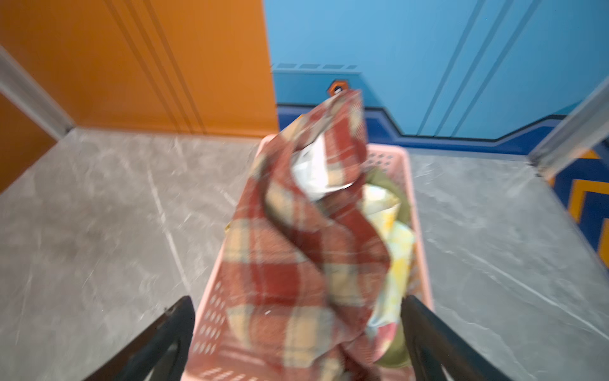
If paper is unrolled rightward across the image from beyond both, which of the plaid skirt @ (296, 264) or the floral skirt @ (395, 257) vanishes under it first?
the plaid skirt

From the camera's angle, does the floral skirt @ (395, 257) head right if it's pushed away from the plaid skirt @ (296, 264)?
yes

